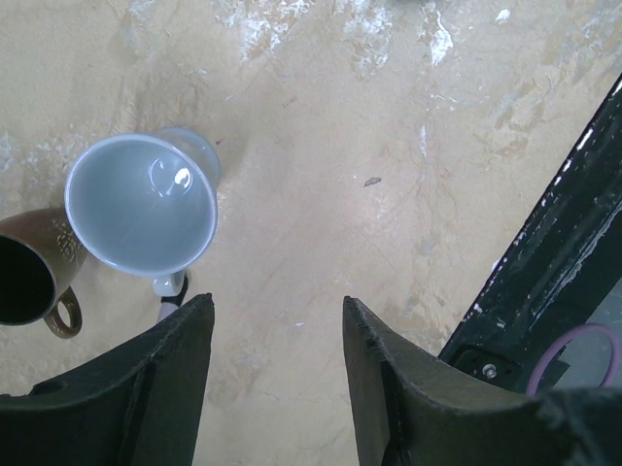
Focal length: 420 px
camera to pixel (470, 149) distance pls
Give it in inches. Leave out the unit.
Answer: 13.3
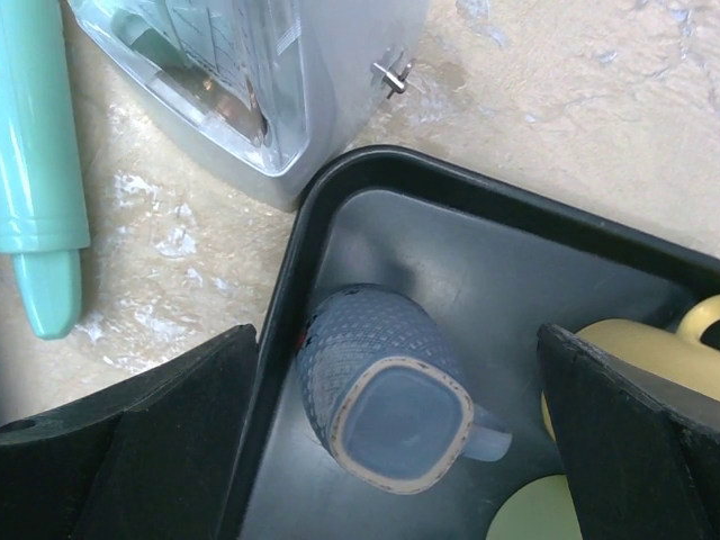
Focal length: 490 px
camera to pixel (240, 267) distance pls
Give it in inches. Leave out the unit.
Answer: 9.1
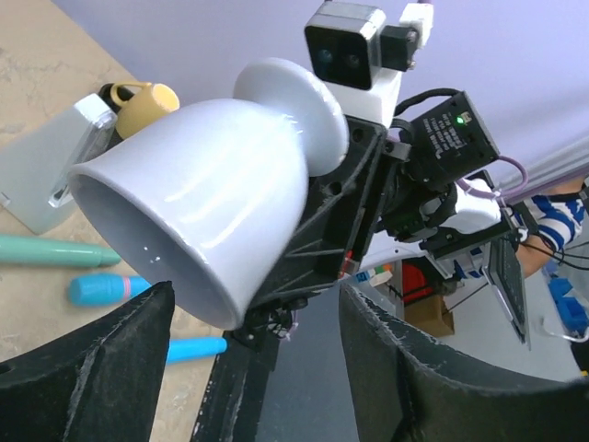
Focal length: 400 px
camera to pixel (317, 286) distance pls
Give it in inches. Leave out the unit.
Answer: 9.2
